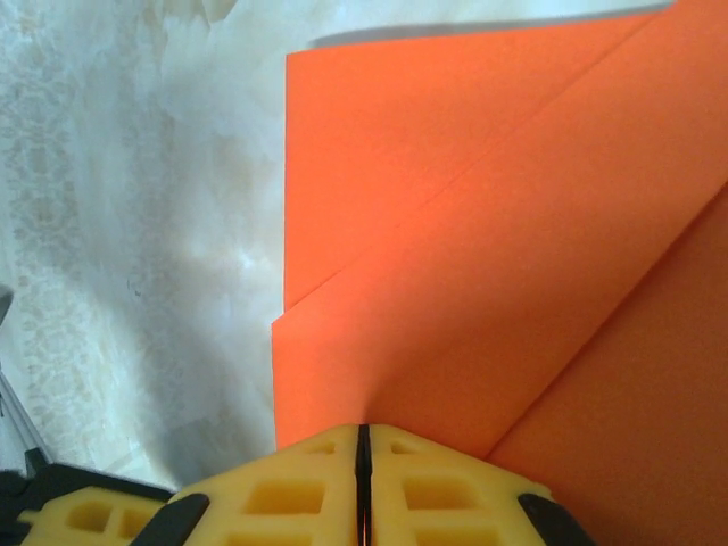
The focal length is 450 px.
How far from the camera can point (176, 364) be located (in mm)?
164

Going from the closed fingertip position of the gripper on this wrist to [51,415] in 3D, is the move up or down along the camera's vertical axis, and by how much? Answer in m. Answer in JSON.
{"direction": "down", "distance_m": 0.072}

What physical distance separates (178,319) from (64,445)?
24.8 cm

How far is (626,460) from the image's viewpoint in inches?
2.42

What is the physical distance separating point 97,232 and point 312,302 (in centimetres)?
16.0

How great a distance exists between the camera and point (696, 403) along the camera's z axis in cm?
5.5

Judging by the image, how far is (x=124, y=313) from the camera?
19.7cm

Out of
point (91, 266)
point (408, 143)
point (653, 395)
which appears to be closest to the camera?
point (653, 395)

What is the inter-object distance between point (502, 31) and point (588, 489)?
0.07 metres

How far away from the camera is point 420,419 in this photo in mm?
84

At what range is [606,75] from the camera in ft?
0.19

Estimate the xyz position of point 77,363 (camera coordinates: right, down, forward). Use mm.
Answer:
(-173, 52, 267)

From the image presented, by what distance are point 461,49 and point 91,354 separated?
0.25 m

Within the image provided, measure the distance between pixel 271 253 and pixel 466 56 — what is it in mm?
66

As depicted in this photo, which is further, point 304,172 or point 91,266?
point 91,266

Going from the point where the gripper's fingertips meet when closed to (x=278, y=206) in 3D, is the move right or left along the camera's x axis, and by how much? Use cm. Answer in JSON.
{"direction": "left", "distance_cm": 2.2}

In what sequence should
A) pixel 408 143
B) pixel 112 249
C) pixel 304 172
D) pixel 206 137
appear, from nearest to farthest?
pixel 408 143 → pixel 304 172 → pixel 206 137 → pixel 112 249

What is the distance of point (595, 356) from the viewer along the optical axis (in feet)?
0.20

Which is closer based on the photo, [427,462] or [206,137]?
[427,462]

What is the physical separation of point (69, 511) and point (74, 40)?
19.7cm

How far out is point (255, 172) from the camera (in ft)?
0.38

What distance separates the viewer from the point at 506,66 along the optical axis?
0.07m

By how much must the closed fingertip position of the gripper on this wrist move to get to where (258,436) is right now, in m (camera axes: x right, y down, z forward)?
(-0.031, 0.011, 0.036)

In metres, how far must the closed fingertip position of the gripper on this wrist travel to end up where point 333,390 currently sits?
0.01

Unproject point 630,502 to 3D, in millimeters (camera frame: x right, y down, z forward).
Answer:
(37, 31, 62)

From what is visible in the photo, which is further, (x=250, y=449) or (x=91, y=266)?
(x=91, y=266)

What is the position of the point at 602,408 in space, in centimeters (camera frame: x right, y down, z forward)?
(3.4, 1.9, 6.3)
